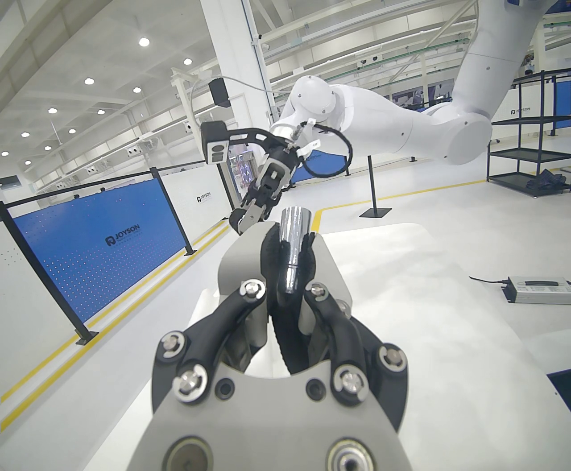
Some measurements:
Figure out whether the spot at pixel (177, 265) or the spot at pixel (54, 316) is nearer the camera.
A) the spot at pixel (177, 265) B) the spot at pixel (54, 316)
B) the spot at pixel (54, 316)
Give the depth of the spot at pixel (327, 232) relative to the camera.
A) 241 cm B) 154 cm
A) 241 cm
What's the distance from my viewpoint to the spot at pixel (363, 177)?
A) 257 cm B) 736 cm C) 152 cm D) 435 cm
D) 435 cm
If I drew a straight line from the spot at pixel (447, 344) to the spot at pixel (128, 259), how long would it be?
A) 124 cm B) 178 cm C) 366 cm D) 255 cm
D) 255 cm
How much deeper does the spot at pixel (440, 56) sit in the image than the spot at pixel (447, 344)?
A) 859 cm B) 431 cm
B) 431 cm
